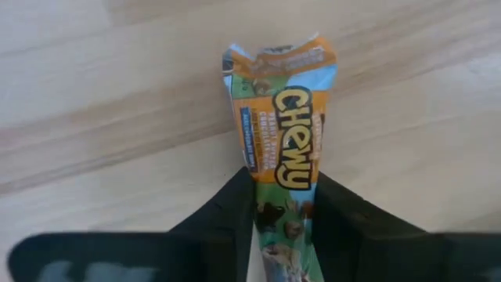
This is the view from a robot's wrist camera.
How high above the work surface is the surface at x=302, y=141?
0.026m

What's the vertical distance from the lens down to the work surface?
0.098m

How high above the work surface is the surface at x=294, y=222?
0.028m

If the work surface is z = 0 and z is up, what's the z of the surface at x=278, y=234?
0.027m

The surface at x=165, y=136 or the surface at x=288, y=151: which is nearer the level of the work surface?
the surface at x=165, y=136

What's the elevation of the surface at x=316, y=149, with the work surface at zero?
0.027m

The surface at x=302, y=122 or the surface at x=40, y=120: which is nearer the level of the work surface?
the surface at x=40, y=120

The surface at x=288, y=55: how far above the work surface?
0.016m

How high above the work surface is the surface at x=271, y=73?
0.017m

